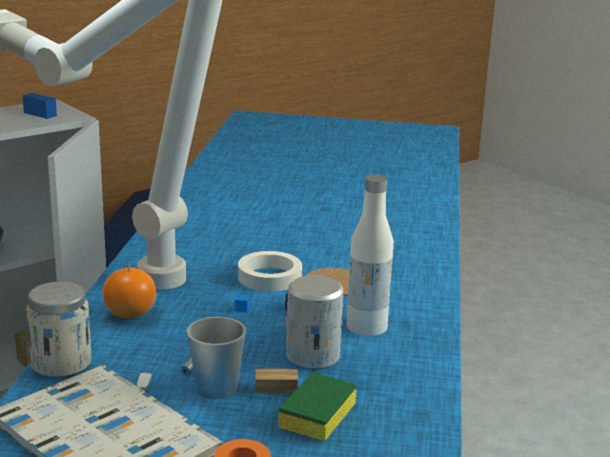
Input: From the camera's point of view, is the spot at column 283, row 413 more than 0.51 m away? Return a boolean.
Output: True
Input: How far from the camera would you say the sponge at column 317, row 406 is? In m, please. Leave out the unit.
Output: 1.17
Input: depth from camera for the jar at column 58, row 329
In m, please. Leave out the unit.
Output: 1.23
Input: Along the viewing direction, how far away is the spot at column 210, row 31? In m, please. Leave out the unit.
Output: 1.33
